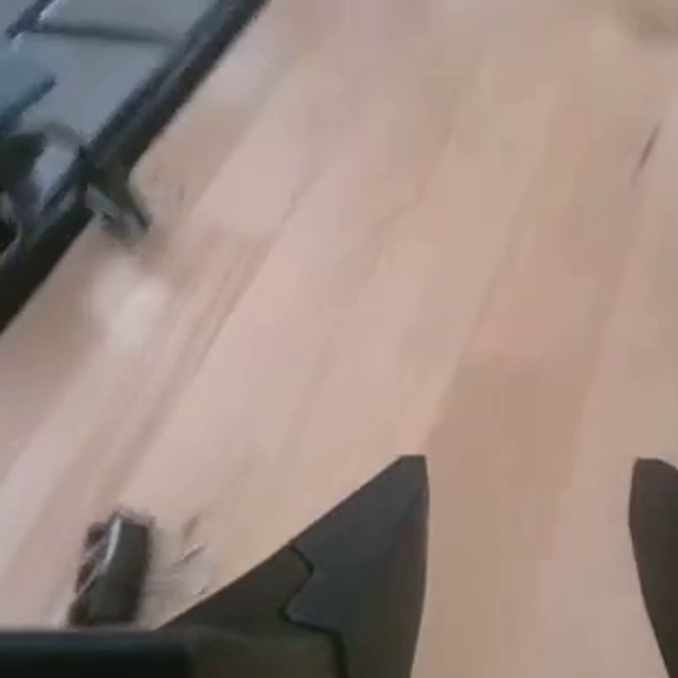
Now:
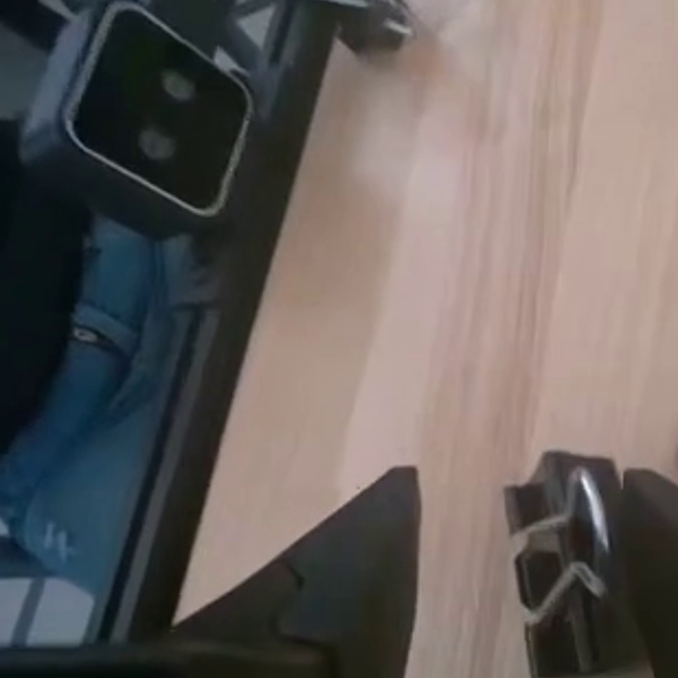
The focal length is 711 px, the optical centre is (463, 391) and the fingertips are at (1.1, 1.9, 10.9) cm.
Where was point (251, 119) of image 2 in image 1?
[16, 246]
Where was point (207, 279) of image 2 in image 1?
out of view
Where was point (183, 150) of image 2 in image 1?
out of view
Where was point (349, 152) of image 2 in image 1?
[81, 288]
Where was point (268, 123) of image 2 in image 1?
[28, 253]
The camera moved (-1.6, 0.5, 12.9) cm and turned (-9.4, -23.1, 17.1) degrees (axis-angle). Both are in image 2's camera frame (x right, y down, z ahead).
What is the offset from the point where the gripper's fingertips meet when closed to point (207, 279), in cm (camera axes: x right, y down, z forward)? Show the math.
Same point in image 1: out of view, so can't triangulate
Depth ≈ 19.4 cm
Right of the camera = (x - centre x) × depth / focal length = (207 - 463) × 19.4 / 711 = -7.0 cm
Down from the camera = (y - centre y) × depth / focal length = (279 - 391) × 19.4 / 711 = -3.1 cm
Offset = (right, down, depth) - fingertips = (-7.0, -3.1, 19.4) - (1.1, 1.9, 10.9) = (-8.1, -5.0, 8.5) cm
Between the fingers? no
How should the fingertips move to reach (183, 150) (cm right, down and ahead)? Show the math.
Same point in image 1: out of view, so can't triangulate
Depth ≈ 17.8 cm
Right of the camera = (x - centre x) × depth / focal length = (183 - 463) × 17.8 / 711 = -7.0 cm
Down from the camera = (y - centre y) × depth / focal length = (150 - 391) × 17.8 / 711 = -6.0 cm
Offset = (right, down, depth) - fingertips = (-7.0, -6.0, 17.8) - (1.1, 1.9, 10.9) = (-8.1, -7.9, 6.9) cm
Between the fingers? no
